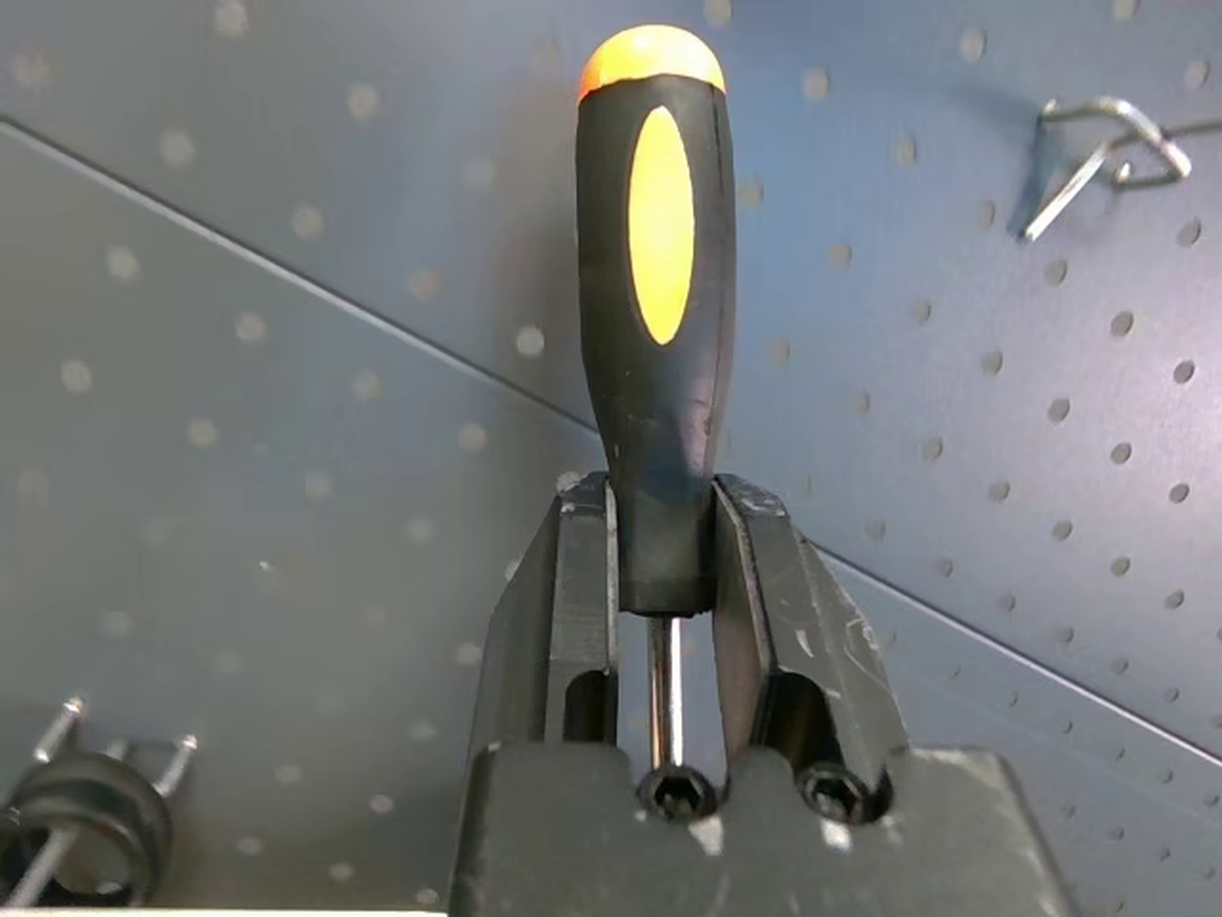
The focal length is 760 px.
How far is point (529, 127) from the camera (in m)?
0.146
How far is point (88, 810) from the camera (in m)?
0.151
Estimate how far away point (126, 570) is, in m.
0.163
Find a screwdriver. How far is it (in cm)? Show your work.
Location: (653, 287)
Edges: (590, 396), (724, 396)
Size in the image = 724 - 590 = 134 px
Physical size ≈ 2.1 cm
Distance = focal length · physical size / size in the image = 760 · 2.1 / 134 = 11.9 cm
